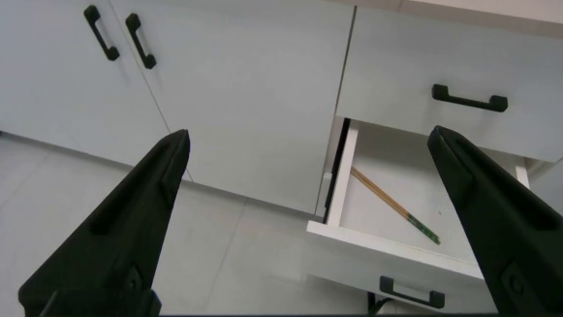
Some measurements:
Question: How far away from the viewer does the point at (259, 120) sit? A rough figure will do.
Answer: approximately 63 cm

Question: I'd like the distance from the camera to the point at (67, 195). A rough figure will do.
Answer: approximately 106 cm

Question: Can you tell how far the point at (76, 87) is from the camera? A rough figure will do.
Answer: approximately 73 cm

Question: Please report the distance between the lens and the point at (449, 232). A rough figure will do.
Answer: approximately 62 cm

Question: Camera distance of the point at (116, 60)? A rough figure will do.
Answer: approximately 61 cm

